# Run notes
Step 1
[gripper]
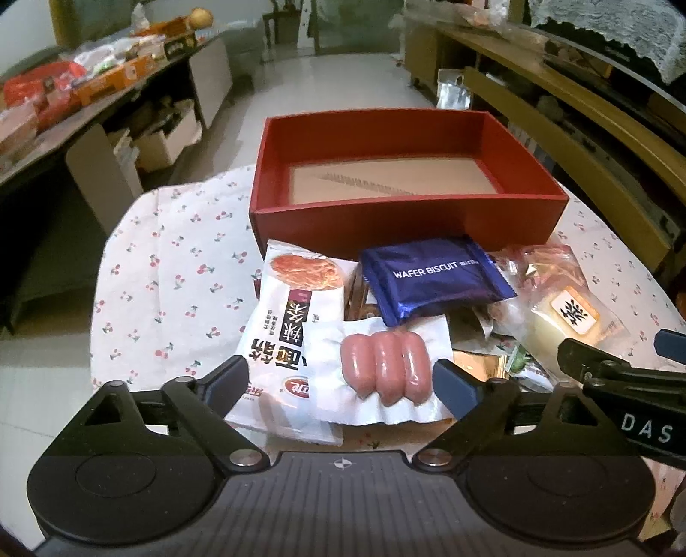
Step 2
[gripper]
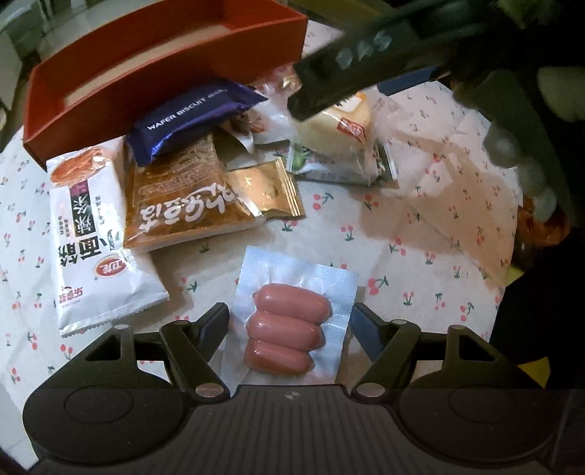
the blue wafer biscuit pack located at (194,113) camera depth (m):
0.171
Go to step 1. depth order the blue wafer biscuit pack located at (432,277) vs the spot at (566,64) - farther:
spot at (566,64)
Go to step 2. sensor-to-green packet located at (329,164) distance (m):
0.198
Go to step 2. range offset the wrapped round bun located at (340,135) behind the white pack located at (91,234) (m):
0.037
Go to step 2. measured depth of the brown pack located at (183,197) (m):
0.154
